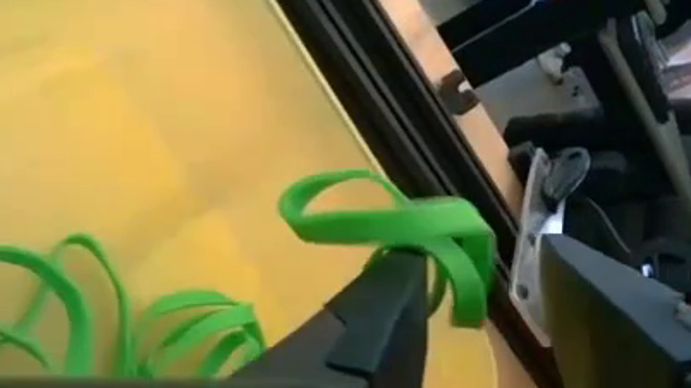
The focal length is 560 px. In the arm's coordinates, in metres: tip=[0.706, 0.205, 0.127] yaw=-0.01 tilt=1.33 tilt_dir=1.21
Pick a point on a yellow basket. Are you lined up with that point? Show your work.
Yellow basket: pixel (105, 103)
Spot straight below the gripper: (480, 263)
Gap right in the image ~ -0.052 m
Gap up in the image ~ 0.079 m
Image right, in the arm's axes = (cos(yaw), sin(yaw)) = (cos(-0.01), sin(-0.01)) = (1.000, -0.010)
Image up, in the arm's axes = (-sin(yaw), cos(yaw)) = (0.010, 1.000)
Move = gap right * image right + gap up * image up = -0.052 * (1.000, -0.010) + 0.079 * (0.010, 1.000) = (-0.051, 0.080) m
Goal = tip + move = (0.706, 0.205) + (-0.051, 0.080) = (0.655, 0.285) m
Length of the move = sqrt((-0.051)**2 + 0.080**2) = 0.095 m
Lined up (within 0.02 m)? 0.095 >= 0.02, so no
